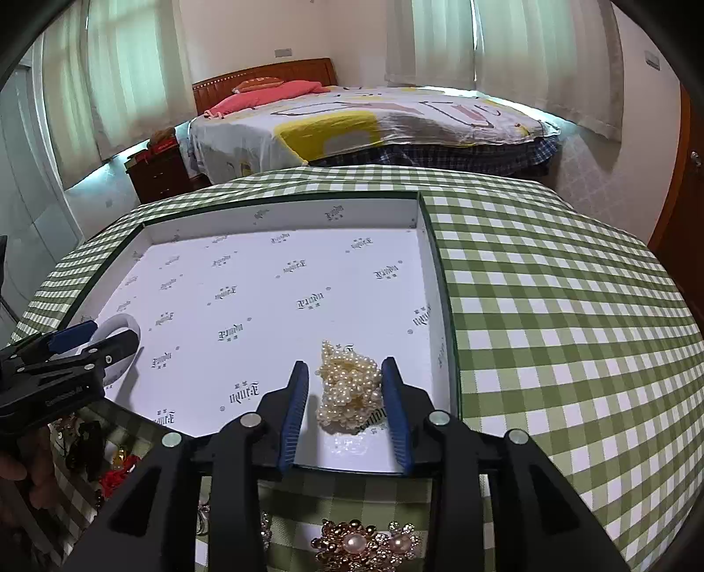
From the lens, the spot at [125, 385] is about 0.15 m away.
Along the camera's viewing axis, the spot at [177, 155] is 1.52 m out.
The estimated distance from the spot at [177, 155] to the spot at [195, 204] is 1.82 m.
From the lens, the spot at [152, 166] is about 1.45 m away.
